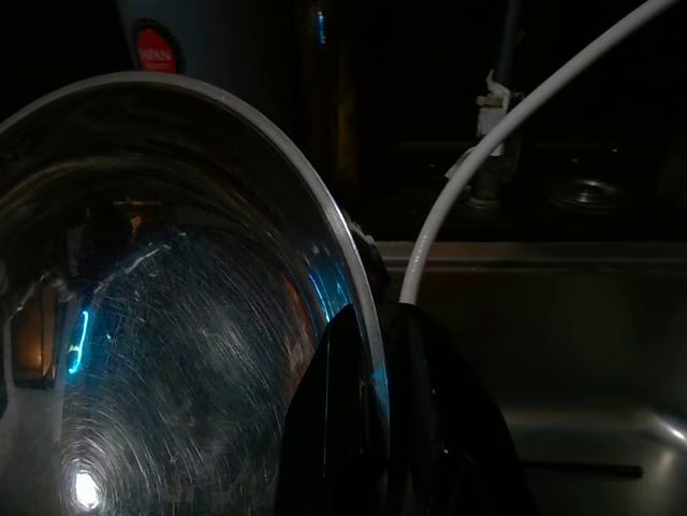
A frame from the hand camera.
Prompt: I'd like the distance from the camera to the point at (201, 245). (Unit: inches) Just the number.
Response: 5.5

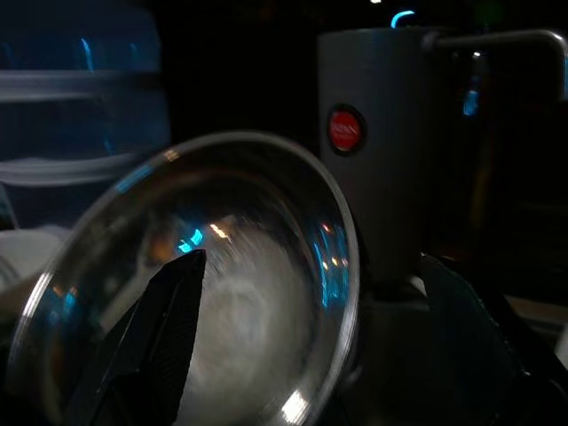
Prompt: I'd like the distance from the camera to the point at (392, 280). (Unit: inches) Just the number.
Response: 14.8

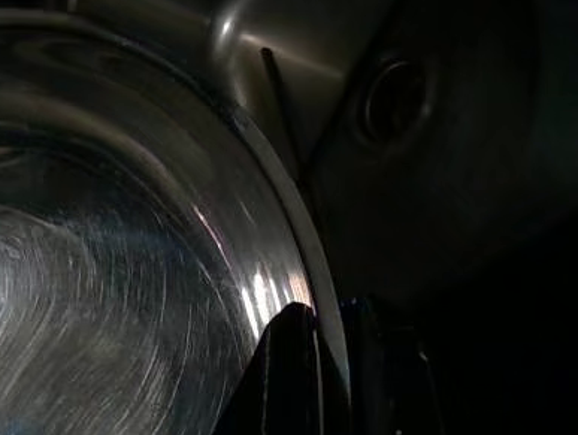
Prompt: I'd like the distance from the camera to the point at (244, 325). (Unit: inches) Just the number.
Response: 4.7

